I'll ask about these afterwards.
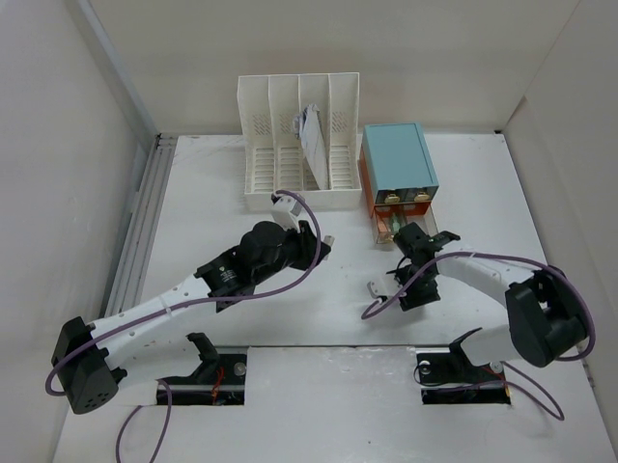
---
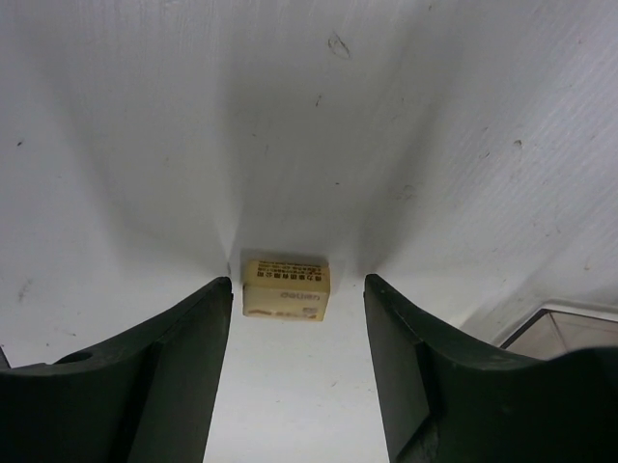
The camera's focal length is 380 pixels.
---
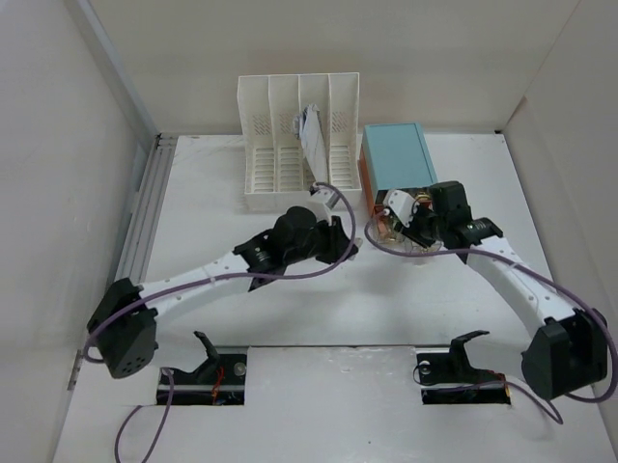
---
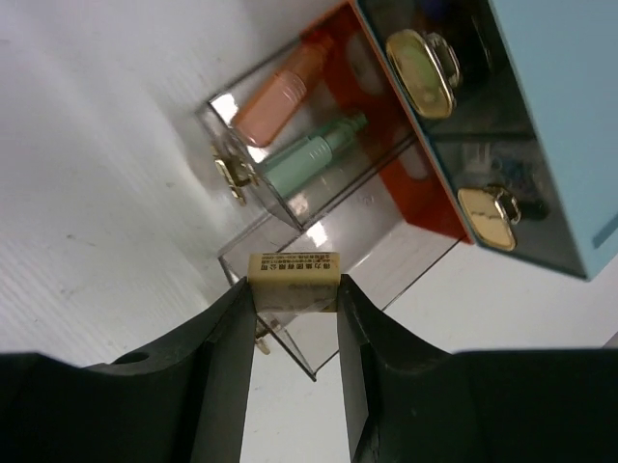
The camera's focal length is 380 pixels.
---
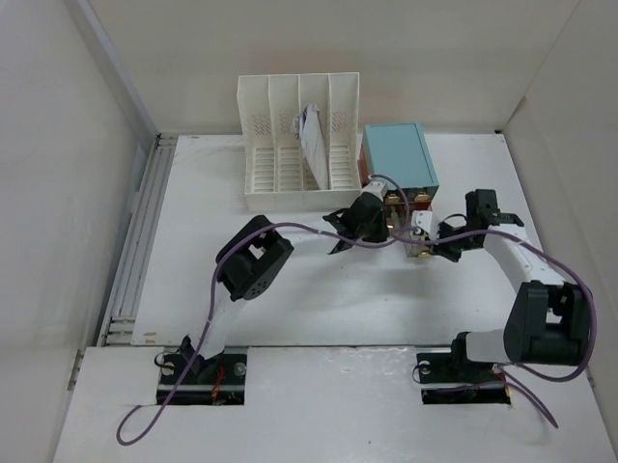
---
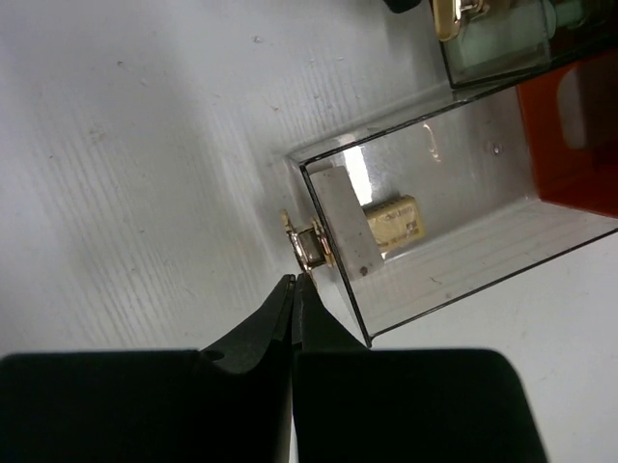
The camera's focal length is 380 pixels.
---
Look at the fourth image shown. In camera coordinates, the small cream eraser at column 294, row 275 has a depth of 13.3 cm.
